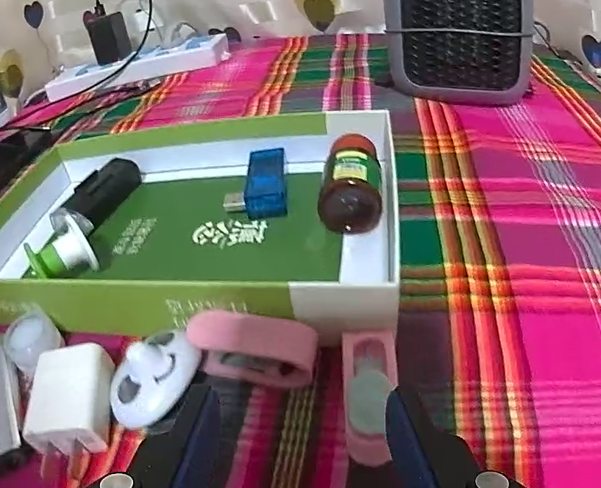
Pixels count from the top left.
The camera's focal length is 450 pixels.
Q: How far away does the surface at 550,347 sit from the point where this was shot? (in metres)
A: 0.158 metres, roughly.
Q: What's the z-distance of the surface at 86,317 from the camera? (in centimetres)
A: The surface at 86,317 sits about 18.3 centimetres away.
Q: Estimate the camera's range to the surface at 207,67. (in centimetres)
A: Its depth is about 50.4 centimetres.
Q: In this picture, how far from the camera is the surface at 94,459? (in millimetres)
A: I'd say 143 millimetres.
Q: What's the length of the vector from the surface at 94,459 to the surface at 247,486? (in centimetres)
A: They're about 6.1 centimetres apart.
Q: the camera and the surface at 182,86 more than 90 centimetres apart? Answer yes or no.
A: No
